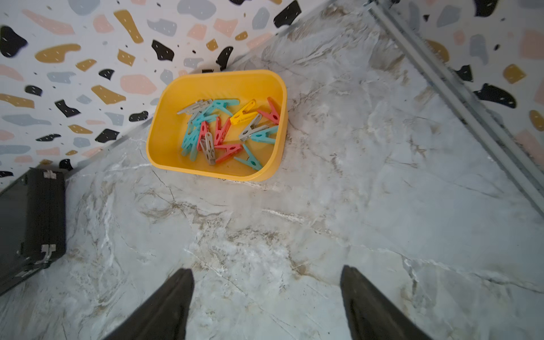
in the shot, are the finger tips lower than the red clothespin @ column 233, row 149 Yes.
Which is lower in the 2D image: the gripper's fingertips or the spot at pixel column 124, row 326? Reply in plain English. The spot at pixel column 124, row 326 is lower in the 2D image.
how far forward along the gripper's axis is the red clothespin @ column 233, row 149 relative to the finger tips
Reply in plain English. 9.9 in.
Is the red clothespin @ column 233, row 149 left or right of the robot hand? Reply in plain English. Hmm, left.
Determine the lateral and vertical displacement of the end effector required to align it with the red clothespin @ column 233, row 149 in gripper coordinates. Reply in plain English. It's 2.5 in to the left and 1.3 in down.
